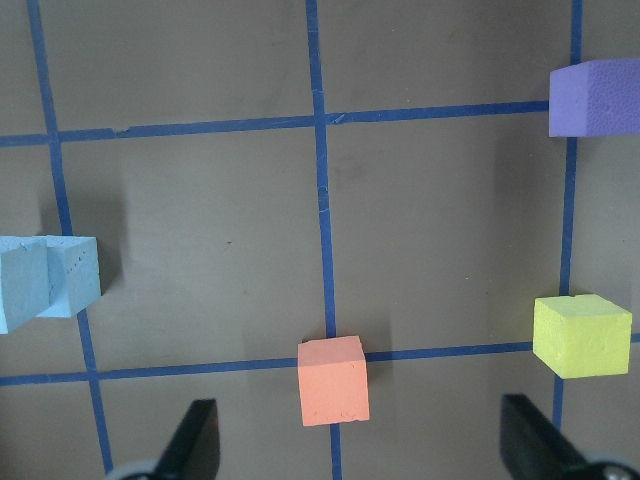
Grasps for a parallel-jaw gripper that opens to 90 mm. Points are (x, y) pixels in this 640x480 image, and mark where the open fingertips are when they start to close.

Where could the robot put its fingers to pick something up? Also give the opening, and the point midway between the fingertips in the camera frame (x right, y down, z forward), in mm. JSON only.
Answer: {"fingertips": [[289, 381], [375, 373]], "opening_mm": 82, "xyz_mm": [10, 131, 444]}

